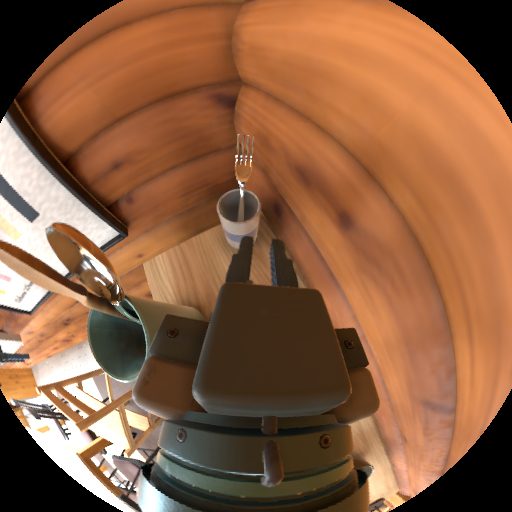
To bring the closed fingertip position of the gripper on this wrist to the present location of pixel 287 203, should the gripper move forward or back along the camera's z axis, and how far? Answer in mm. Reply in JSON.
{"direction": "forward", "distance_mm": 116}

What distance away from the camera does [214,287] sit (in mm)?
302

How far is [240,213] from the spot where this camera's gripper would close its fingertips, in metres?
0.126

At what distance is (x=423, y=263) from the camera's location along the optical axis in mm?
99

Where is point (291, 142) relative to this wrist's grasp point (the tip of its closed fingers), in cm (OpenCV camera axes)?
(3.7, -12.6, 0.6)

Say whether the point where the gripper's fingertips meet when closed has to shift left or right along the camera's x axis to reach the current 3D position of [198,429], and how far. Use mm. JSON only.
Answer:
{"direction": "left", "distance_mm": 18}

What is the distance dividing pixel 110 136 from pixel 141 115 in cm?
6.2

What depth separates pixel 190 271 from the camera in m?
0.309

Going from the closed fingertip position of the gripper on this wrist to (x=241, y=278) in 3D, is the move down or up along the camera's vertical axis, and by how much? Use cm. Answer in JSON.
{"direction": "down", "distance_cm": 2.4}

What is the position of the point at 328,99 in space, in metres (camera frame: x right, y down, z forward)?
(0.060, -0.129, 0.093)

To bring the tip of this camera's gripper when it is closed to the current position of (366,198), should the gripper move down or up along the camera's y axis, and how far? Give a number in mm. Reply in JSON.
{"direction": "up", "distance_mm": 42}

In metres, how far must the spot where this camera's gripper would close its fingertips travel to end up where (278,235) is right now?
0.178

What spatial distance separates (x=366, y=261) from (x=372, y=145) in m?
0.110

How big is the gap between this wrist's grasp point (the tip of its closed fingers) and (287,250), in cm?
17.1

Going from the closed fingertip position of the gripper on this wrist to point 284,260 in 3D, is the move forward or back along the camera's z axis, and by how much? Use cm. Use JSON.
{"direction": "back", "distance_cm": 4.1}

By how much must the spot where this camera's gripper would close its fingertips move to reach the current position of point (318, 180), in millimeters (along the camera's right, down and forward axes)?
(62, -71, -1)

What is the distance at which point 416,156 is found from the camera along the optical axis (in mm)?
61

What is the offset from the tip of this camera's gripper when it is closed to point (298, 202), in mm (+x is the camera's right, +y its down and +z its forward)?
(52, -62, 55)

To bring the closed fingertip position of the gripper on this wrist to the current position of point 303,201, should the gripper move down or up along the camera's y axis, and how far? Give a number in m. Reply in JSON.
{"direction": "up", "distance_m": 0.059}

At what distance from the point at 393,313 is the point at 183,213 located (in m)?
0.514
